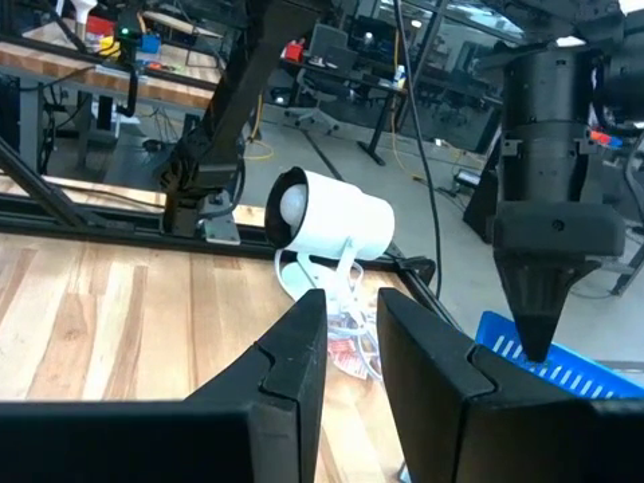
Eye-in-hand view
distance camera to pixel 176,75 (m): 1.549
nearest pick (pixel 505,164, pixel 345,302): pixel 505,164
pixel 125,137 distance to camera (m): 2.812
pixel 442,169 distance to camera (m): 5.082
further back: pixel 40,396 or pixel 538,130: pixel 40,396
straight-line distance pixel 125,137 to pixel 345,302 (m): 2.693
